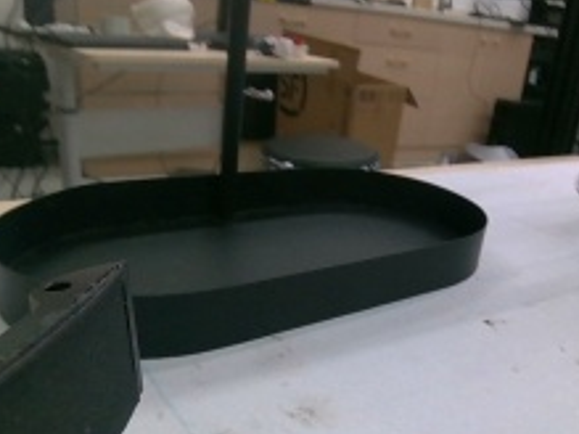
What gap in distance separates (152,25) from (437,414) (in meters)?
1.742

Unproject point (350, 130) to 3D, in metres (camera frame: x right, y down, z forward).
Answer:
(0.251, -0.345, 2.337)

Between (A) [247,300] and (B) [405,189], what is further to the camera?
(B) [405,189]

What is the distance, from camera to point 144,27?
1.792 metres

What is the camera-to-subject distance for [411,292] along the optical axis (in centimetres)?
31.5

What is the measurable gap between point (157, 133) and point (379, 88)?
89.1 centimetres

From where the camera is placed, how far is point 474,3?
3.484 m

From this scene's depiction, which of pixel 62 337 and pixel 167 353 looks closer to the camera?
pixel 62 337

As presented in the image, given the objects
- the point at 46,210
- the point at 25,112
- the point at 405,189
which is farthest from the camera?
the point at 25,112

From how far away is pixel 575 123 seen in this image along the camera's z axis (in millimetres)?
1450

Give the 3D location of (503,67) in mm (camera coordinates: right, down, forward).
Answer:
(1279, -890, 3365)

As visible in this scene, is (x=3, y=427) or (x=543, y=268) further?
(x=543, y=268)

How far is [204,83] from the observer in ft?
7.110

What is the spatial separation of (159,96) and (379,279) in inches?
76.64

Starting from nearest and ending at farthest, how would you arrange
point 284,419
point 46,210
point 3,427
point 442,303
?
point 3,427 < point 284,419 < point 442,303 < point 46,210

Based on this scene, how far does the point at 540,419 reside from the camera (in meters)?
0.220

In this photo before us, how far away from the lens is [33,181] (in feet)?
8.455

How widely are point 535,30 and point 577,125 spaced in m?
2.223

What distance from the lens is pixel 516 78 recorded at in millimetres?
3449

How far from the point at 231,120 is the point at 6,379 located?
0.325m

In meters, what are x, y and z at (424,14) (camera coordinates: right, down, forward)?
(0.705, -1.047, 2.992)

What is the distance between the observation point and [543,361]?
0.862ft

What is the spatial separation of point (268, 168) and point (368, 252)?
105.8 centimetres
